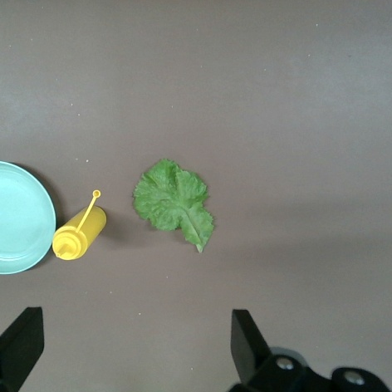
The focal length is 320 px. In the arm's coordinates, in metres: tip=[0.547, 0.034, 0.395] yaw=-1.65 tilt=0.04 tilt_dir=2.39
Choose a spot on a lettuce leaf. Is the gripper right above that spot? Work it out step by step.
Lettuce leaf: at (174, 203)
Where the gripper would land: (159, 201)
Error right in the image ~ 0.027 m
Error up in the image ~ -0.003 m
Image right, in the arm's axes = (cos(yaw), sin(yaw)) = (cos(-1.65), sin(-1.65)) = (-0.079, -0.997)
Image up, in the arm's axes = (-sin(yaw), cos(yaw)) = (0.997, -0.079)
Move = error right * image right + error up * image up = 0.027 * (-0.079, -0.997) + (-0.003) * (0.997, -0.079) = (-0.005, -0.027) m
Goal = tip + move = (0.547, 0.034) + (-0.005, -0.027) = (0.542, 0.007) m
Length of the move = sqrt((-0.005)**2 + (-0.027)**2) = 0.027 m
Lined up (within 0.02 m)? 0.027 >= 0.02, so no
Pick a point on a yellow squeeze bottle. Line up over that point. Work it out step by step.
Yellow squeeze bottle: at (80, 235)
Where the gripper would land: (159, 201)
Error right in the image ~ -0.099 m
Error up in the image ~ -0.023 m
Image right, in the arm's axes = (cos(yaw), sin(yaw)) = (cos(-1.65), sin(-1.65)) = (-0.079, -0.997)
Image up, in the arm's axes = (-sin(yaw), cos(yaw)) = (0.997, -0.079)
Move = error right * image right + error up * image up = -0.099 * (-0.079, -0.997) + (-0.023) * (0.997, -0.079) = (-0.015, 0.101) m
Goal = tip + move = (0.547, 0.034) + (-0.015, 0.101) = (0.532, 0.135) m
Length of the move = sqrt((-0.015)**2 + 0.101**2) = 0.102 m
Lined up before moving (within 0.02 m)? 0.102 >= 0.02, so no
